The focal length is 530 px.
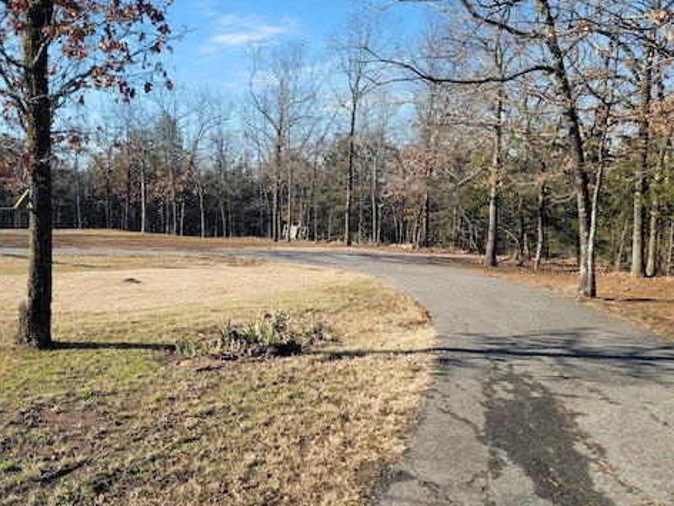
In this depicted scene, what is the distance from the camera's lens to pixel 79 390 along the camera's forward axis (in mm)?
4896

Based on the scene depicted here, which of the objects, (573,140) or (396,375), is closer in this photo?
(396,375)

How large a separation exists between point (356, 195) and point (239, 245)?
17.5m

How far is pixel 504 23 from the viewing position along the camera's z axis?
27.6 feet

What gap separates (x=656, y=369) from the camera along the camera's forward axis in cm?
612

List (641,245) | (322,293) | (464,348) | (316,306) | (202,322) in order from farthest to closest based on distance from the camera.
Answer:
(641,245) → (322,293) → (316,306) → (202,322) → (464,348)

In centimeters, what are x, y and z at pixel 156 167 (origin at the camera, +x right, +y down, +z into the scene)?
(-1826, -853, 5271)

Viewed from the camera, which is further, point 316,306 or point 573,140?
point 573,140

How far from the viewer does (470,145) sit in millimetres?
17698

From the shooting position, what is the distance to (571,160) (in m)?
11.9

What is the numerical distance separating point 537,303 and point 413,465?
8.01 m

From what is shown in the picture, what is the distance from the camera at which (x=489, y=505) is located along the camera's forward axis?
3.05 m

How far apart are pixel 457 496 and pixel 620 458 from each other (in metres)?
1.40

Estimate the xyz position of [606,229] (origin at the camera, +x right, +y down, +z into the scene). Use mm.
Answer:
(12269, -1013, 25725)

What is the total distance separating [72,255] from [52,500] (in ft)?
67.9

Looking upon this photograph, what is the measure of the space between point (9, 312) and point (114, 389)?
489 cm

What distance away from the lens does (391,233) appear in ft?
200

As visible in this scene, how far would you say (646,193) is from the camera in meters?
18.5

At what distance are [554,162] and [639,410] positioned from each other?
16954 millimetres

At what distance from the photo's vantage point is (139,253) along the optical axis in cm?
2321

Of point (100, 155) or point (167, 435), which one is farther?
point (100, 155)

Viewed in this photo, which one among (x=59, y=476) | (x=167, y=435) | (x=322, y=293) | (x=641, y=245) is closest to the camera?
(x=59, y=476)

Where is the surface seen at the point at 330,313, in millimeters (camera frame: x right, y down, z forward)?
(-126, 1062, 9179)
